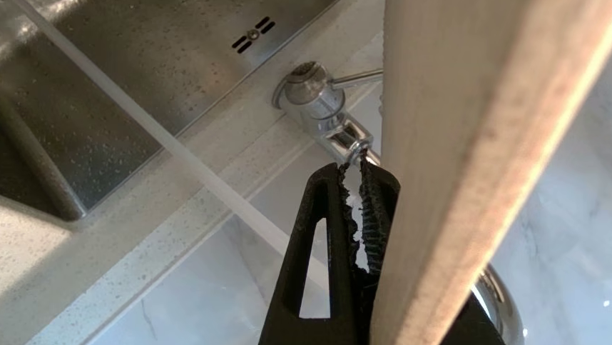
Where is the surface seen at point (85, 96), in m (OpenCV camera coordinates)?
(-0.227, -0.078, 0.475)

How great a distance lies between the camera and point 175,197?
510 mm

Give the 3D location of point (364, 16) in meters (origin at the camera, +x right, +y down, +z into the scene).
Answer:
(0.066, -0.178, 0.527)

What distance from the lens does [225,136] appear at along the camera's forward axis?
19.82 inches

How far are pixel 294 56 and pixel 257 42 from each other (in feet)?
0.139

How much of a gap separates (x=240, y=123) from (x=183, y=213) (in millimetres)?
126

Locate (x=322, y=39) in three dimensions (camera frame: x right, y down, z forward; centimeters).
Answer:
(1.7, -14.5, 50.6)

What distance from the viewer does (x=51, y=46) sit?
488mm

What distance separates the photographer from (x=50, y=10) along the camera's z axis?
487 millimetres

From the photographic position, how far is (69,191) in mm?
449

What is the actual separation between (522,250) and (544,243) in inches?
1.08

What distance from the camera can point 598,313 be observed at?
0.500 m

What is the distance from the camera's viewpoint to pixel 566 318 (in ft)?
1.648

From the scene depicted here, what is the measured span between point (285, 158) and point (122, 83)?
19.9 cm

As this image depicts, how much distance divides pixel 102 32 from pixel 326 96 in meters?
0.246

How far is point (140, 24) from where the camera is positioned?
0.492m

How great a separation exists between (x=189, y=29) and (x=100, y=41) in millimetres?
94

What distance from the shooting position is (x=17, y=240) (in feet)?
1.231
